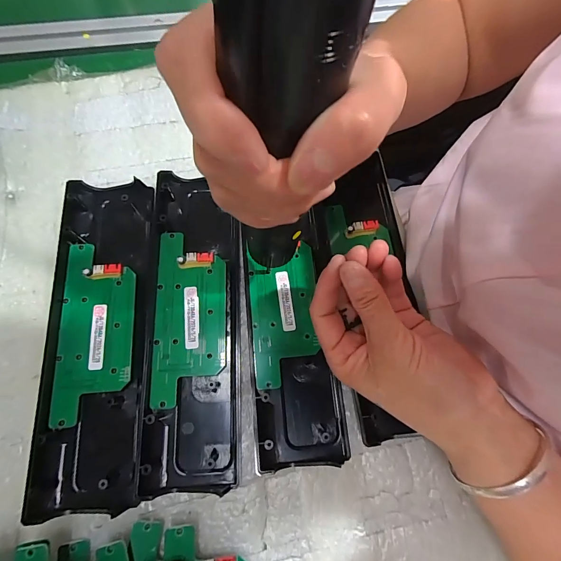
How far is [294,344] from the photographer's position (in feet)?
0.833

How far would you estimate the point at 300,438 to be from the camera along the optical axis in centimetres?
24.3

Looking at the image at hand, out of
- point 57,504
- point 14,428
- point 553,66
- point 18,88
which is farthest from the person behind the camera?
point 18,88

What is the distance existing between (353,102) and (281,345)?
189 millimetres

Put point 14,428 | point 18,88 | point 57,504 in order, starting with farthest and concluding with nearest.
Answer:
1. point 18,88
2. point 14,428
3. point 57,504

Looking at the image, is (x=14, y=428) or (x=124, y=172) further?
(x=124, y=172)

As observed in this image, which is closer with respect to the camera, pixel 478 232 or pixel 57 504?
pixel 478 232

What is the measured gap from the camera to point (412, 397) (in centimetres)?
17.5

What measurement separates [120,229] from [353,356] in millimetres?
220

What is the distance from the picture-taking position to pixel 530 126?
14.6 cm

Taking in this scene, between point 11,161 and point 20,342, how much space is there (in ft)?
0.551

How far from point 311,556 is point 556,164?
10.68 inches

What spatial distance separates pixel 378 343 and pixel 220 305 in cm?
13.4

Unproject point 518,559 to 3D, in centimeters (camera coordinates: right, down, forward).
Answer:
(13.7, 16.1, 18.8)

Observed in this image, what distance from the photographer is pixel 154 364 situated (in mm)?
245

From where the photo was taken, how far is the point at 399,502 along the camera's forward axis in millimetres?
239

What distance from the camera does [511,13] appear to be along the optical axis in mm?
211

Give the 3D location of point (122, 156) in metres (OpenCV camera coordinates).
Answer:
(-0.148, -0.116, 0.306)

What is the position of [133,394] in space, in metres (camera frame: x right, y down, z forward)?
(-0.112, 0.086, 0.248)

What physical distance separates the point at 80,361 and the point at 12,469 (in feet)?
0.272

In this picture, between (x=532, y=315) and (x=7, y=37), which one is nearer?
(x=532, y=315)

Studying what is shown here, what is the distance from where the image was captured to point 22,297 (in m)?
0.265

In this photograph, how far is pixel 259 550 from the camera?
0.224 meters
